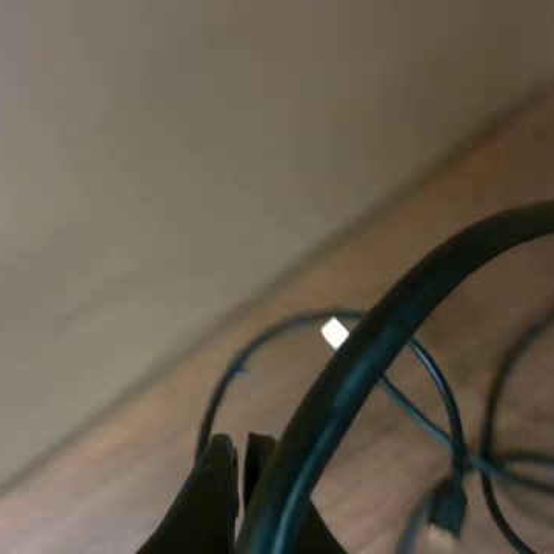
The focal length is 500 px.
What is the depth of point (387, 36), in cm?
27.1
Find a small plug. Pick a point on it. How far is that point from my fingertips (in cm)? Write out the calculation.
Where the fingertips would meet: pixel (244, 459), depth ≈ 9.5 cm
Small plug: pixel (447, 507), depth ≈ 28.5 cm
Forward = object depth - fingertip depth = 28.5 - 9.5 = 19.0 cm
Right of the fingertips ≈ 11.6 cm
Down from the fingertips ≈ 9.8 cm
Straight-line distance = √(forward² + right² + down²) = √(19.0² + 11.6² + 9.8²) = 24.3 cm
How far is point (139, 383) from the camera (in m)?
0.38
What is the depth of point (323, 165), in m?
0.32
